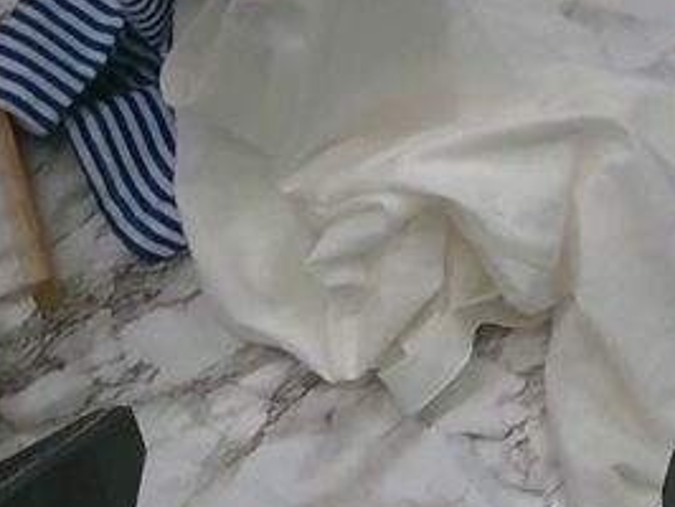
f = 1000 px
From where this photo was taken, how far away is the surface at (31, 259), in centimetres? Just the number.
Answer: 45.3
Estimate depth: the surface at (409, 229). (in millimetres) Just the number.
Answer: 402
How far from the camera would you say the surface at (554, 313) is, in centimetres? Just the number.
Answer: 42.2
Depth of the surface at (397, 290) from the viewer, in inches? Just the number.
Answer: 16.3
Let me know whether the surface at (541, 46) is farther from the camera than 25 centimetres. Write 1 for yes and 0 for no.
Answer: 1
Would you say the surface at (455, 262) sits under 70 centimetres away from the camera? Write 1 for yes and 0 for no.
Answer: 1
